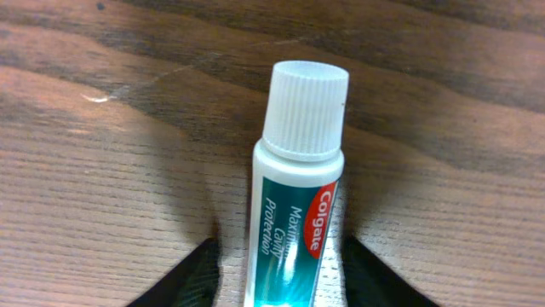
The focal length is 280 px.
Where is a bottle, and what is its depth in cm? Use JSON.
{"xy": [298, 153], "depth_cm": 5.8}
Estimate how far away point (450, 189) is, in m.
0.085
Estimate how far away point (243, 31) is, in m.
0.067
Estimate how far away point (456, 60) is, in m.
0.069
